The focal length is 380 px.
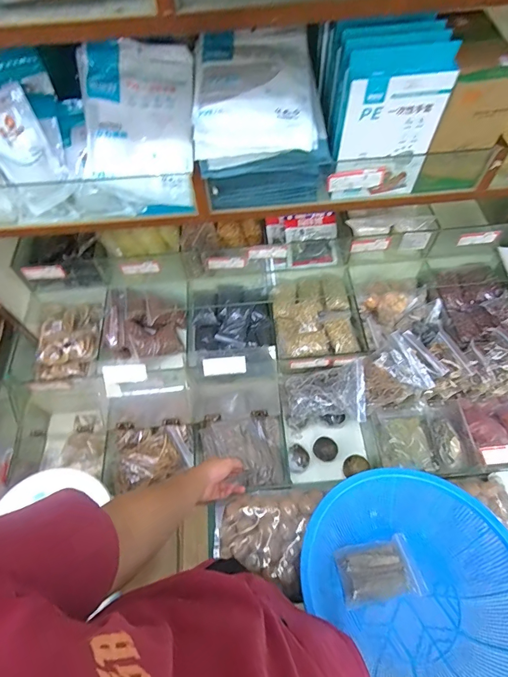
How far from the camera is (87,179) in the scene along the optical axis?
58.9 cm

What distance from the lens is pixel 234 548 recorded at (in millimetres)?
714

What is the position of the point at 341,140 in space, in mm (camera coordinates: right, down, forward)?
(128, -289, 553)

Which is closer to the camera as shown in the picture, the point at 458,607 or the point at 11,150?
the point at 11,150

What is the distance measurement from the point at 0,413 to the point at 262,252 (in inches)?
29.60

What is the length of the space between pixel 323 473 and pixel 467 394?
1.210ft

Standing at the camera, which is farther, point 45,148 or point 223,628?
point 45,148

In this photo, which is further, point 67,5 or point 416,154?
point 416,154

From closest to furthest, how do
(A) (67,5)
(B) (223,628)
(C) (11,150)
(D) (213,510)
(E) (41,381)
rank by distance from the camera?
(B) (223,628), (A) (67,5), (C) (11,150), (D) (213,510), (E) (41,381)

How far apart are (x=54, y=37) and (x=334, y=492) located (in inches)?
30.24

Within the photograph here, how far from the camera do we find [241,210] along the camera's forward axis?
2.167ft

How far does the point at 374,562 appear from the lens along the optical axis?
0.670m

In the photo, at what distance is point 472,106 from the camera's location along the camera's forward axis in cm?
52.8

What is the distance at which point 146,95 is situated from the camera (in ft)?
1.984

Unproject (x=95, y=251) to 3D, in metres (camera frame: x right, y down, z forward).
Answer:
(-0.374, -0.206, 0.895)

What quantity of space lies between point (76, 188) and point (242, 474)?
65.4 cm

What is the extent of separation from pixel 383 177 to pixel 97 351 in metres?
0.705

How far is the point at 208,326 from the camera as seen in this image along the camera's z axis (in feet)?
3.127

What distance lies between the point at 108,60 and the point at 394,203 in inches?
20.07

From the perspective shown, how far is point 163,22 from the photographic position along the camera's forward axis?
16.57 inches

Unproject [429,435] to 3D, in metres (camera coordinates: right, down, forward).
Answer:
(0.383, 0.211, 0.826)

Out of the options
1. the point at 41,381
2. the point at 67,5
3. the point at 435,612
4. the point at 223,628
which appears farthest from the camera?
the point at 41,381

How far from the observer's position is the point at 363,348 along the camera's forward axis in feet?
2.806
